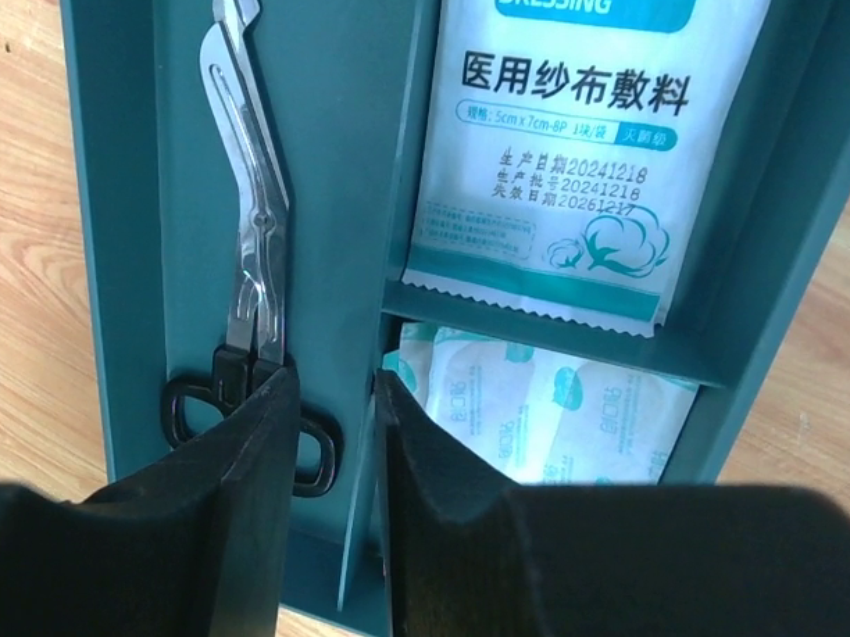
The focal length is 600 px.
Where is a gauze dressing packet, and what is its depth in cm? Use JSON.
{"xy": [592, 63], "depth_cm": 12.2}
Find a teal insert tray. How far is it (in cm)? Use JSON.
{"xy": [342, 32], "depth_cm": 13.8}
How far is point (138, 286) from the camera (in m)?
0.169
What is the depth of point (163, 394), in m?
0.192
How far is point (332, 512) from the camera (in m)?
0.199
